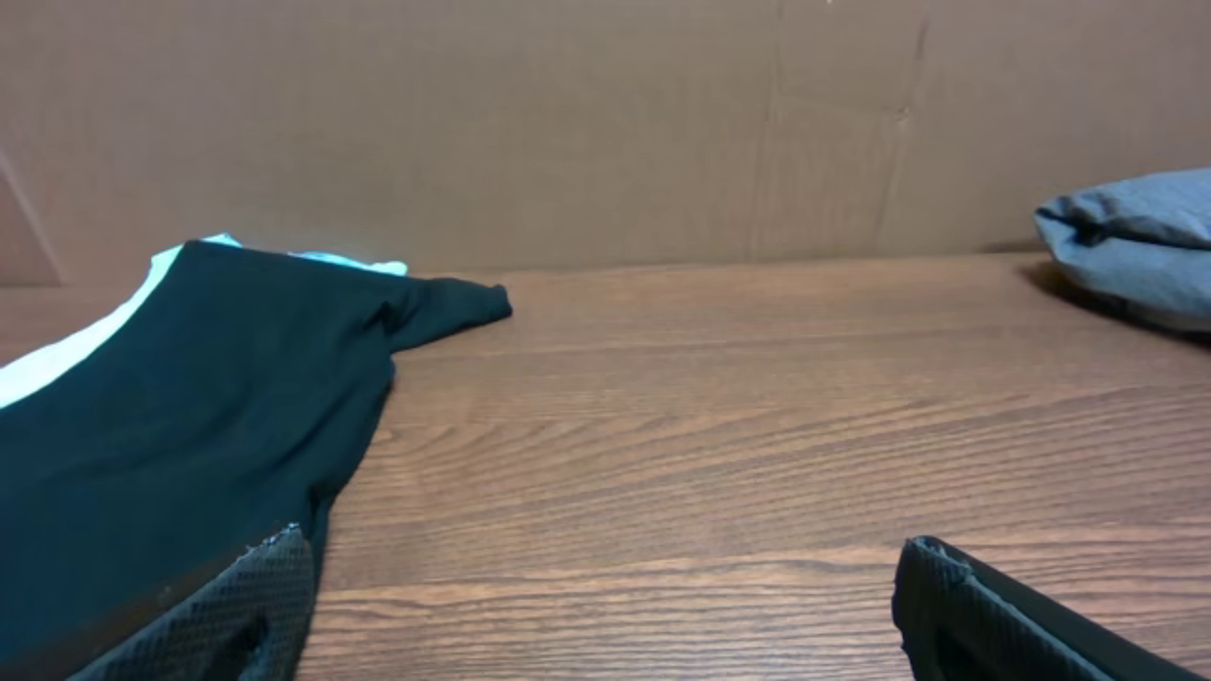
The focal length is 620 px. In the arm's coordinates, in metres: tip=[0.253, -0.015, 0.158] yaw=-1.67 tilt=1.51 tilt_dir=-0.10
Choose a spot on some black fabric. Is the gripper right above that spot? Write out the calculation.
Black fabric: pixel (186, 445)
Going straight down, the gripper lands: below the image
Gap right in the image ~ -0.237 m
Gap up in the image ~ 0.209 m
Image right, in the arm's axes = (cos(yaw), sin(yaw)) = (cos(-1.67), sin(-1.67)) = (-0.099, -0.995)
Image up, in the arm's axes = (-sin(yaw), cos(yaw)) = (0.995, -0.099)
Move = gap right * image right + gap up * image up = -0.237 * (-0.099, -0.995) + 0.209 * (0.995, -0.099) = (0.231, 0.215) m
Target = tip + move = (0.253, -0.015) + (0.231, 0.215) = (0.484, 0.200) m
Length of the move = sqrt(0.231**2 + 0.215**2) = 0.316 m
Lined up (within 0.02 m)? 0.316 >= 0.02, so no
